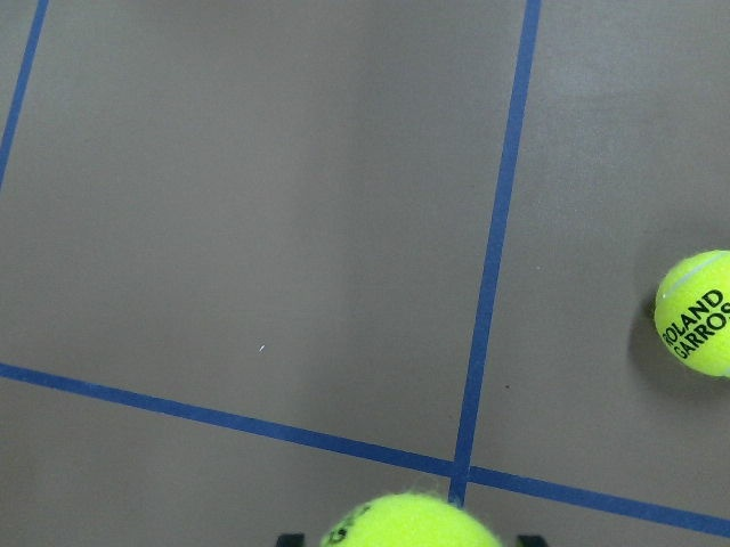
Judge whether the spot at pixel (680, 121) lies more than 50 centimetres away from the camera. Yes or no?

No

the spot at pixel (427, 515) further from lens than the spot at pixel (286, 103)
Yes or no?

No

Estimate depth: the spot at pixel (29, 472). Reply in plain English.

From the viewpoint of this photo, the spot at pixel (29, 472) is 38.8 centimetres away.

